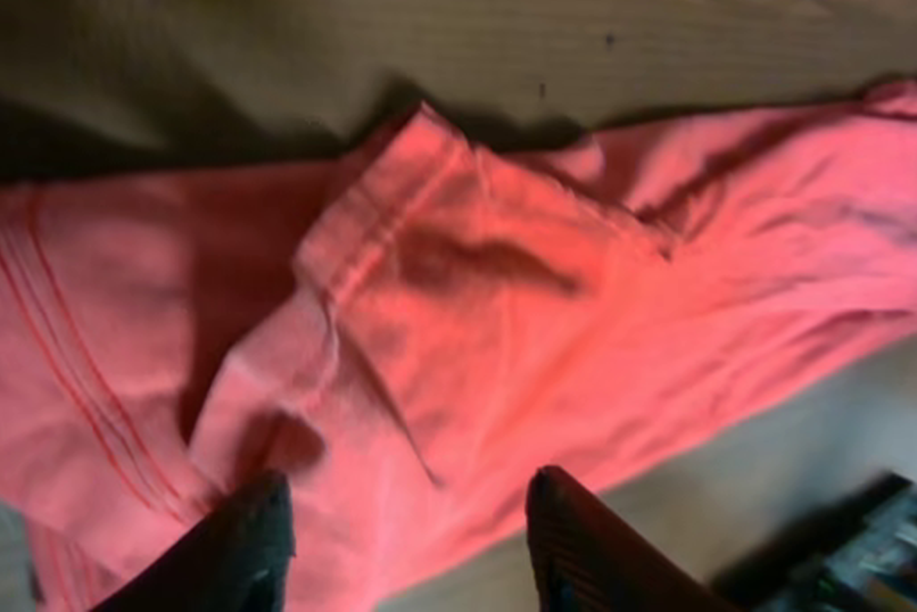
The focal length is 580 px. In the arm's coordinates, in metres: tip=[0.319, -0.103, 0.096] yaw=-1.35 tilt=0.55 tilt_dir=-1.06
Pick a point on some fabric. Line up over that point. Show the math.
Fabric: at (546, 309)
Where the gripper would land: (294, 373)
Gap right in the image ≈ 0.089 m
Gap up in the image ≈ -0.001 m
Image right, in the arm's axes = (cos(yaw), sin(yaw)) = (cos(-1.35), sin(-1.35)) = (0.219, -0.976)
Image up, in the arm's axes = (-sin(yaw), cos(yaw)) = (0.976, 0.219)
Move = gap right * image right + gap up * image up = 0.089 * (0.219, -0.976) + (-0.001) * (0.976, 0.219) = (0.019, -0.087) m
Target = tip + move = (0.319, -0.103) + (0.019, -0.087) = (0.338, -0.190) m
Distance to move = sqrt(0.019^2 + (-0.087)^2) = 0.089 m
Lined up before moving (within 0.02 m)? 0.089 >= 0.02, so no
